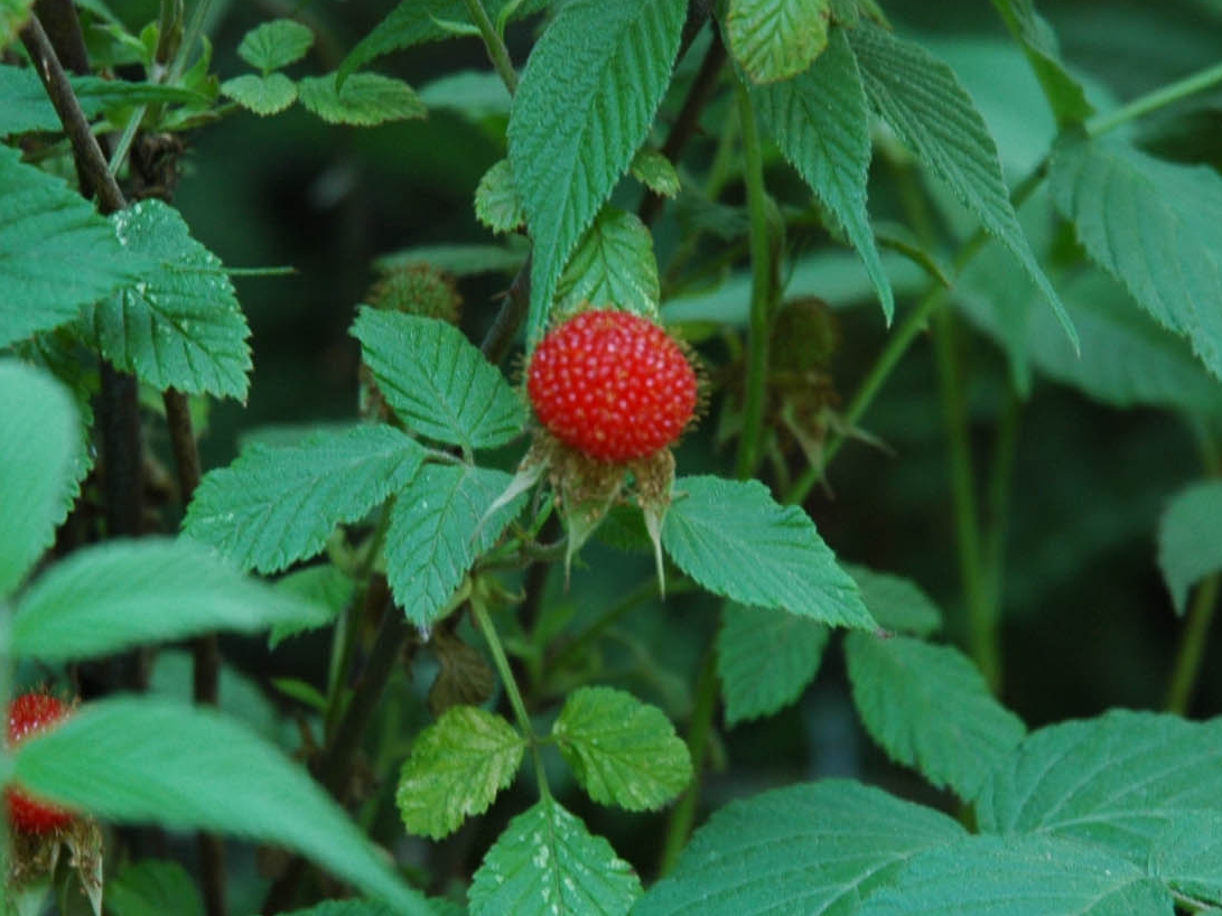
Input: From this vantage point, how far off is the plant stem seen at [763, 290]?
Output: approx. 30.4 centimeters
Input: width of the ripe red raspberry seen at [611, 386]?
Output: approx. 1.9 centimeters
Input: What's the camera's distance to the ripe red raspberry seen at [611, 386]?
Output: approx. 25.8 centimeters
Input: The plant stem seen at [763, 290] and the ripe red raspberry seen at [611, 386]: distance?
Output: approx. 5.1 centimeters
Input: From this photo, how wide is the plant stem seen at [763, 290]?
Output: approx. 0.3 centimeters
